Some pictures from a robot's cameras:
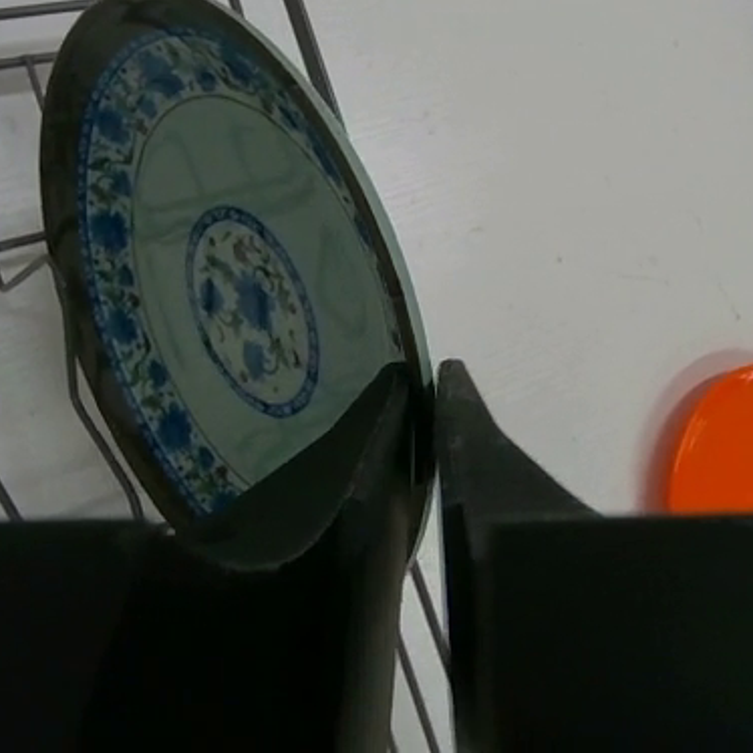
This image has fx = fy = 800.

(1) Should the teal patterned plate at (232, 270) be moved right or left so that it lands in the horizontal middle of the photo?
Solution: Right
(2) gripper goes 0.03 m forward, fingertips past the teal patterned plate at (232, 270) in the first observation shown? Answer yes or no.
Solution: No
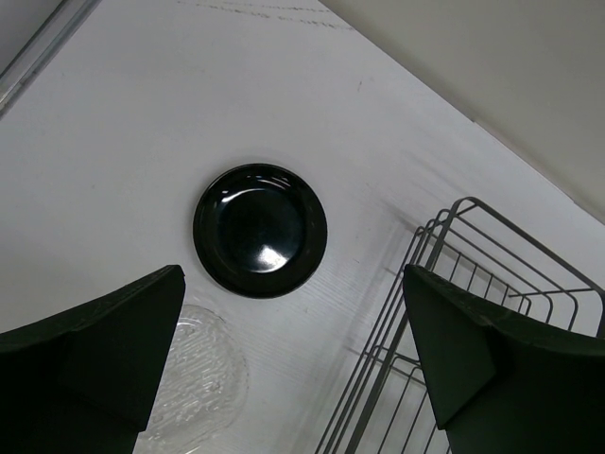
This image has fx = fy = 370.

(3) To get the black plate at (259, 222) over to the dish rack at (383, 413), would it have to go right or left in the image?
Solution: Right
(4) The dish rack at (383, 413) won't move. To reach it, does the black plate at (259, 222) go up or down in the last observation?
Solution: Down
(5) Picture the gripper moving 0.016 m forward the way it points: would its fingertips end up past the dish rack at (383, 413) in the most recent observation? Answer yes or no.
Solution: No
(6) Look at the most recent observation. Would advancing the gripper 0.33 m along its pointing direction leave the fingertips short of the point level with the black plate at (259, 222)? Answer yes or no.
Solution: No
